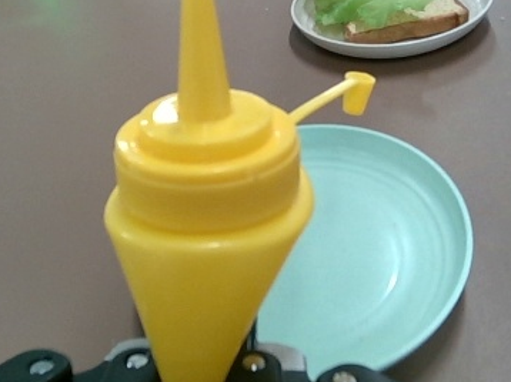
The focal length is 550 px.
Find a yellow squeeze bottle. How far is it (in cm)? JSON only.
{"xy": [209, 205], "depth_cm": 9.5}
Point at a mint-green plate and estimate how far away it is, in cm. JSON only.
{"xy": [374, 275], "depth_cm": 31.7}
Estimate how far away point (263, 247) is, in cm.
9.7
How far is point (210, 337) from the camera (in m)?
0.104
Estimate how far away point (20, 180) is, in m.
0.466
